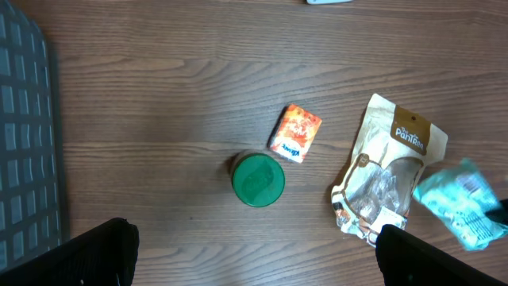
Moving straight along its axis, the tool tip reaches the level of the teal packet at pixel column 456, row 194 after 19.1 centimetres.
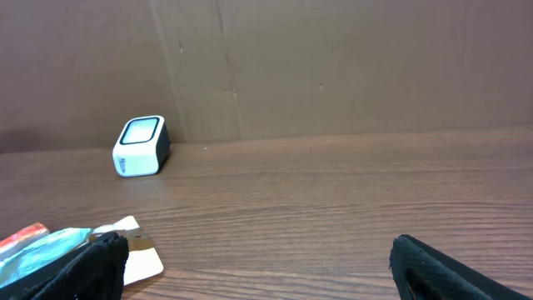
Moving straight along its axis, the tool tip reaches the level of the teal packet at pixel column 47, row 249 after 15.9 centimetres.
